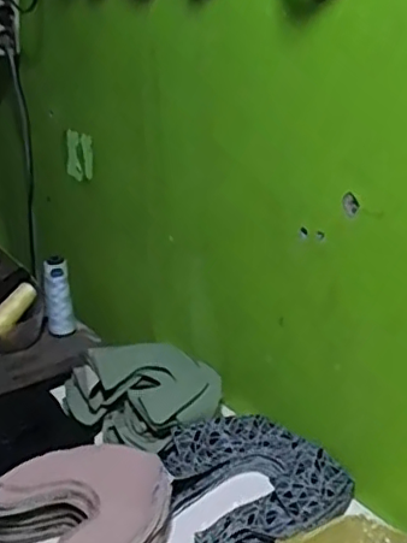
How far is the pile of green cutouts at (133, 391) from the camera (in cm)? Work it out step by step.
Opposite edges: (64, 397), (222, 397)
Physical size ~ 20.8 cm
Size in pixels = 222 - 64 = 158 px
Focal length ~ 700 px
Distance from the camera = focal length * physical size / size in pixels = 700 * 20.8 / 158 = 92.2 cm
